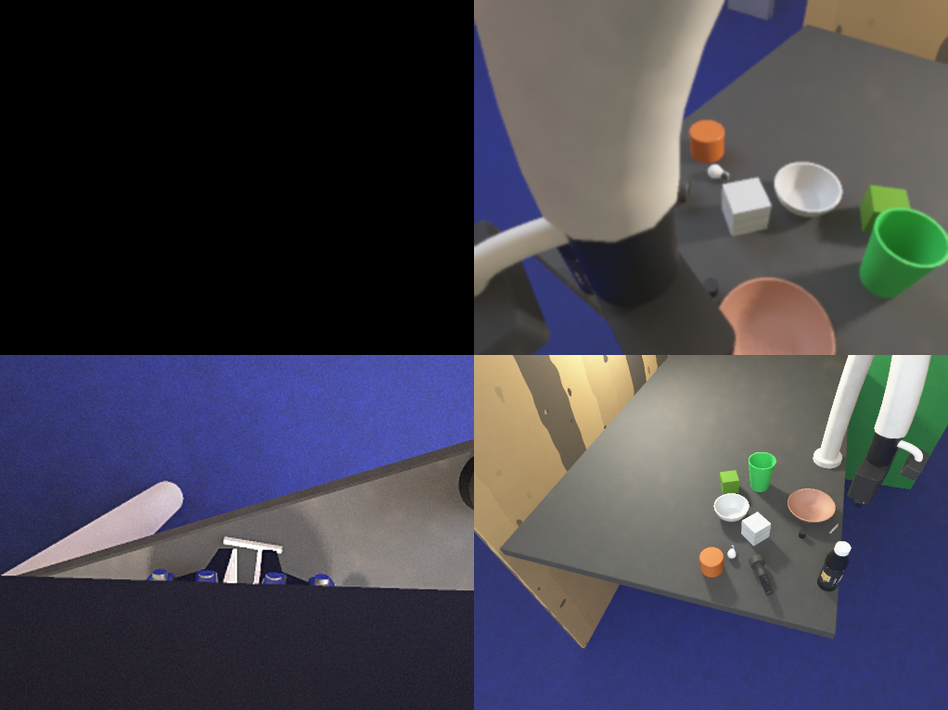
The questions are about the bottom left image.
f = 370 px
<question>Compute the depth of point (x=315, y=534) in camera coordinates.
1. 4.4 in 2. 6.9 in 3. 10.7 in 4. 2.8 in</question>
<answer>3</answer>
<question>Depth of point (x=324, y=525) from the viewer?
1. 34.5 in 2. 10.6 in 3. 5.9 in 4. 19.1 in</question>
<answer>2</answer>
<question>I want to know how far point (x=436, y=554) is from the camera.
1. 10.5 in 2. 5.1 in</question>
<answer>1</answer>
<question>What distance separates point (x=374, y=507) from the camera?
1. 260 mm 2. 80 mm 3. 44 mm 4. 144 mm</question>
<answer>1</answer>
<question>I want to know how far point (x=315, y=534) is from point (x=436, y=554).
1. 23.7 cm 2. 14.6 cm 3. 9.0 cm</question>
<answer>3</answer>
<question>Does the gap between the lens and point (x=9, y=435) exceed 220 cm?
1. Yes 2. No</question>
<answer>2</answer>
